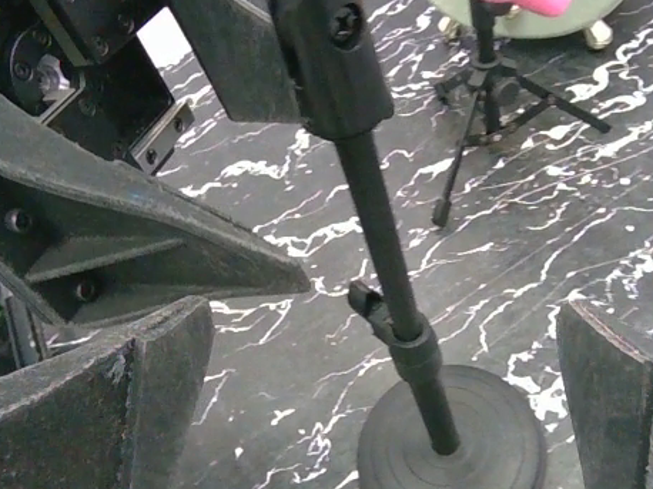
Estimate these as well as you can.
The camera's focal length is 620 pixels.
Scanning this photo from top to bottom, which of the black stand post at 451,444 or the black tripod at 494,80 do you reach last?
the black stand post
Assuming x increases rightward, does the black stand post at 451,444 have a larger x-coordinate than the image's centre pixel?
yes
